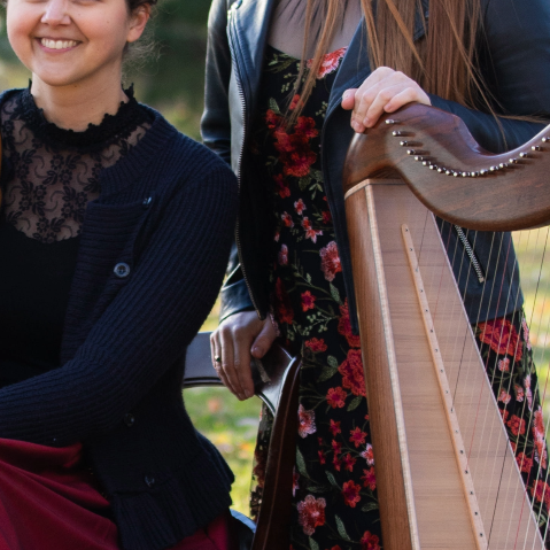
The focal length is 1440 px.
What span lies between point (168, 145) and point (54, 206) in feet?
0.73

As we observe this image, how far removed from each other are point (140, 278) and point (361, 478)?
0.55 meters

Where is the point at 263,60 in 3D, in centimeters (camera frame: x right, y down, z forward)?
(-2, -39, 258)

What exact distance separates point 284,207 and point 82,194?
0.37 meters

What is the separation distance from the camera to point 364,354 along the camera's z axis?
225cm

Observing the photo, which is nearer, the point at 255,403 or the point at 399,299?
the point at 399,299

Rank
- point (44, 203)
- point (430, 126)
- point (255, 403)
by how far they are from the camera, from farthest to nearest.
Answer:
point (255, 403) → point (44, 203) → point (430, 126)

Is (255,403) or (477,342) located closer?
(477,342)

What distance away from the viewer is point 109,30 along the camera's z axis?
8.00 feet

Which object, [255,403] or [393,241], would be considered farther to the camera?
[255,403]

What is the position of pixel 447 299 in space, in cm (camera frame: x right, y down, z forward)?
(28, 4, 235)

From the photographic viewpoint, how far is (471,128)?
233 cm

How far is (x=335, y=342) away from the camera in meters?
2.55

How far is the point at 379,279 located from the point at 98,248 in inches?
19.2

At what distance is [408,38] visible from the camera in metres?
2.41

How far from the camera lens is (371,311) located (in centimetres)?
222

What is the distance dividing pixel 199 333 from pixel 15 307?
447mm

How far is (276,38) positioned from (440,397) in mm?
748

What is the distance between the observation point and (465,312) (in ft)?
7.79

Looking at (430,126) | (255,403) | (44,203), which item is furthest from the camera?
(255,403)

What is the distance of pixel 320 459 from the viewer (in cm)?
258

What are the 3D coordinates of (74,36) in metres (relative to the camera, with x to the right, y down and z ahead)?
(-0.34, -0.41, 2.42)

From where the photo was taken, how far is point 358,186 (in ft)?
7.44
